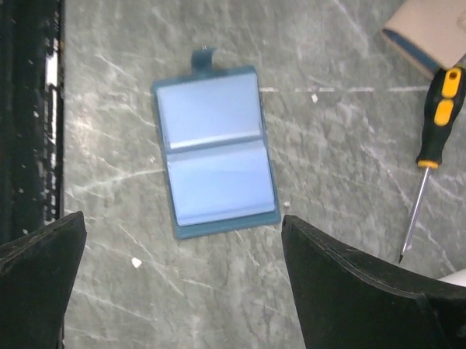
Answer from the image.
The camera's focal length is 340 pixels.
The 3D distance between the screwdriver at x=447, y=91 and the card holder at x=211, y=124 comes to two hundred twenty-five millimetres.
Tip to tip, the card holder at x=211, y=124 measures about one hundred seventy-seven millimetres.
Judging by eye, the screwdriver is three hundred fifteen millimetres from the camera.
